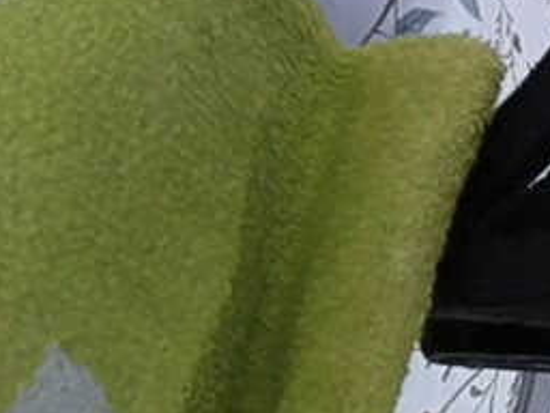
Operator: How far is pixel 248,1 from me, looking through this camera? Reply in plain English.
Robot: Roughly 97 millimetres from the viewpoint.
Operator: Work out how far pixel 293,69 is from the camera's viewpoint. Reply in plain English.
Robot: Its depth is about 103 millimetres.
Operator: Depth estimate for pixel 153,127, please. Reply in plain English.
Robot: Looks like 83 millimetres.
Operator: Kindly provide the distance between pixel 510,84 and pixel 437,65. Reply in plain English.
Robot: They're about 126 millimetres apart.
